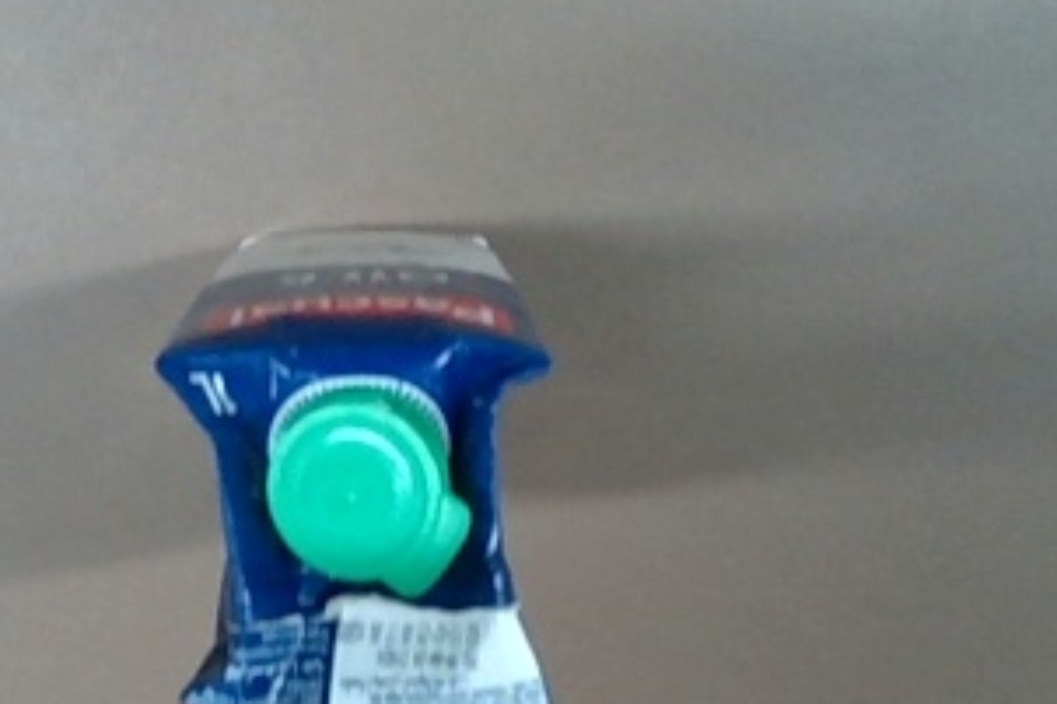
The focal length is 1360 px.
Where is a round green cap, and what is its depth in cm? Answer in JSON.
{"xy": [365, 506], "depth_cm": 22.1}
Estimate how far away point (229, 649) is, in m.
0.236
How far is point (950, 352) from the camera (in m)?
0.413
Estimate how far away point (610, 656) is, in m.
0.445
